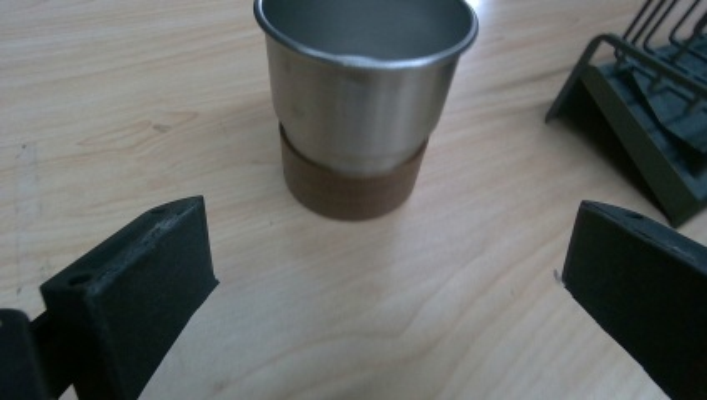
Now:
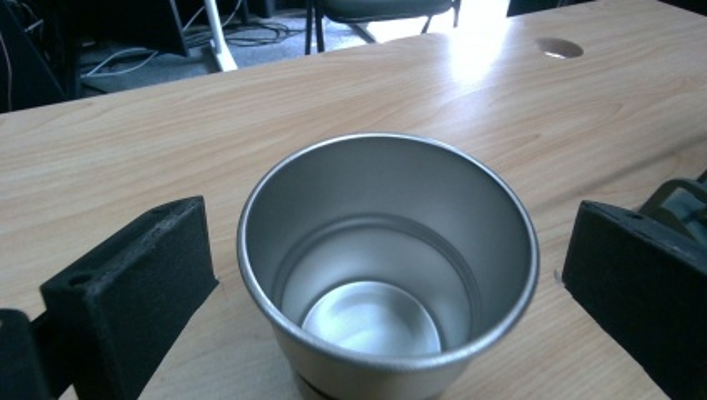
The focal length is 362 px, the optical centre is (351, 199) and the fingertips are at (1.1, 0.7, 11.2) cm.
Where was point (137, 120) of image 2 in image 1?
[130, 7]
